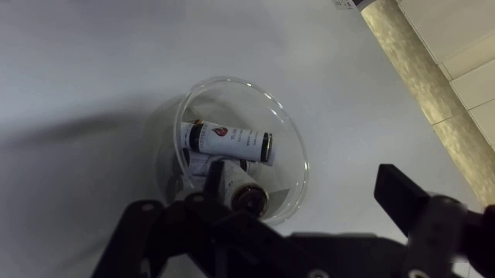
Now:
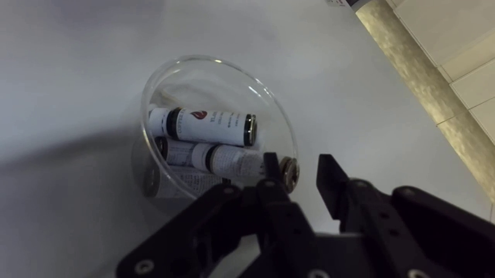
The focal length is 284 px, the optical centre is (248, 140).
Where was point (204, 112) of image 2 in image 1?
[225, 130]
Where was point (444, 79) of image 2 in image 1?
[445, 76]
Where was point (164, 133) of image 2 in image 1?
[187, 146]
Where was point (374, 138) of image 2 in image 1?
[375, 144]
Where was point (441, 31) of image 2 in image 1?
[444, 28]
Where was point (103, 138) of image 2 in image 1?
[130, 148]
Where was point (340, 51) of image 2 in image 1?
[346, 56]
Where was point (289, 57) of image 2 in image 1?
[298, 64]
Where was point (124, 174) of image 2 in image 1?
[149, 182]
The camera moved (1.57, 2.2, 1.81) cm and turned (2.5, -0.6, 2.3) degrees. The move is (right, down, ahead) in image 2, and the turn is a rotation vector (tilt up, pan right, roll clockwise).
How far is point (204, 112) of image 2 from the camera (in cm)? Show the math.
In image 1: (225, 130)
Lens distortion: small
With the camera's turn undone = (225, 130) rotated by (-2.5, 0.6, -2.3) degrees = (228, 143)
Parallax in y = 143 - 112 = 31 px
Pixels from centre = 143 - 140 = 3 px
Depth = (focal length * move down - pixels from centre * move ahead) / parallax = (284 * 2.2 - 3 * 1.81) / 31 = (624.8 - 5.43) / 31 = 619.37 / 31 = 20.0 cm
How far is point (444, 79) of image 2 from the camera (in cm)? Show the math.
In image 1: (445, 76)
Lens distortion: small
With the camera's turn undone = (445, 76) rotated by (-2.5, 0.6, -2.3) degrees = (445, 81)
Parallax in y = 81 - 79 = 2 px, too small to triangulate
Depth: about 338.1 cm
